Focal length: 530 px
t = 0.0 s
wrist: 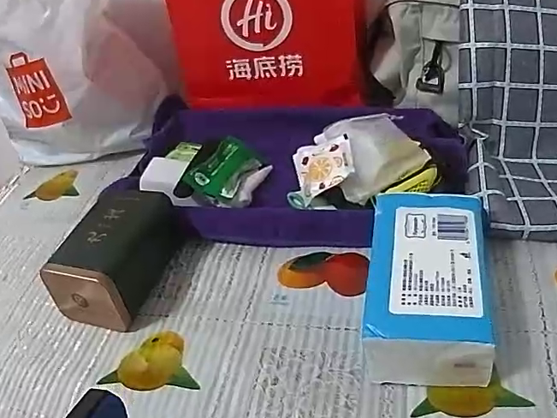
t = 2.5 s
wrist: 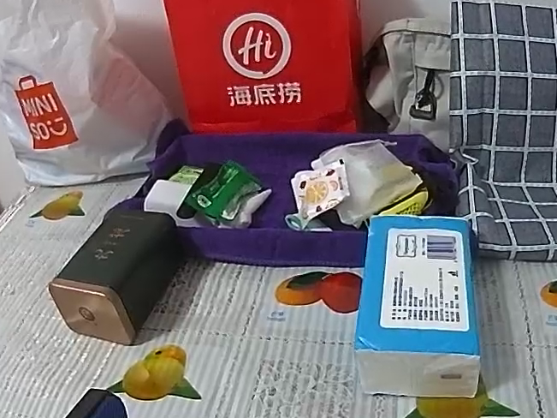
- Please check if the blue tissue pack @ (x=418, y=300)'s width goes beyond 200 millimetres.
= no
